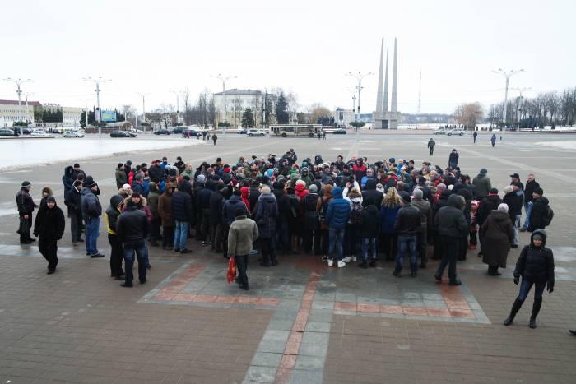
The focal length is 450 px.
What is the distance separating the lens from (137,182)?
11875 mm

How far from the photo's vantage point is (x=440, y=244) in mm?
9719

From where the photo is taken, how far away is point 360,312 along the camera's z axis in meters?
6.90

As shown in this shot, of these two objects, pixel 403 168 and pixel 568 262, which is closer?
pixel 568 262

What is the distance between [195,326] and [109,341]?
1158 mm

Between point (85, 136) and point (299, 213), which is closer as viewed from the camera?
point (299, 213)

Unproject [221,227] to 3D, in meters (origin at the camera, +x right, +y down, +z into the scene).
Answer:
(-1.48, 0.79, 10.05)

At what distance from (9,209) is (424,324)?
1421 centimetres

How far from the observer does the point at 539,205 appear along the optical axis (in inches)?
392

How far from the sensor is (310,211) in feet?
31.4

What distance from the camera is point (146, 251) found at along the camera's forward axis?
323 inches

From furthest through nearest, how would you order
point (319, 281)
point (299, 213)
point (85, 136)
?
point (85, 136), point (299, 213), point (319, 281)

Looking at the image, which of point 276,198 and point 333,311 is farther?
point 276,198

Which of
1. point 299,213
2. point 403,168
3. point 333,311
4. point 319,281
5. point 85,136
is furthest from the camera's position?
point 85,136

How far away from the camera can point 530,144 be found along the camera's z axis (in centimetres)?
5225

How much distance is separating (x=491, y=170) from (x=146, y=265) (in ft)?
76.0

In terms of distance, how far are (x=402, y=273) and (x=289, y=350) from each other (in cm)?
380

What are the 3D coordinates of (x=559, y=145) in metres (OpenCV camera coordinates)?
(29.42, -5.07, 48.50)

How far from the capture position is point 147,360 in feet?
18.2

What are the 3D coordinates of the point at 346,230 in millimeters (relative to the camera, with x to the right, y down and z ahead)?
(1241, 816, 9461)

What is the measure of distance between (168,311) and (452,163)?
65.9ft

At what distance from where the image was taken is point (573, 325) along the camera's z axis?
657 cm

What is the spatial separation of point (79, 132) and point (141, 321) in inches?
2974
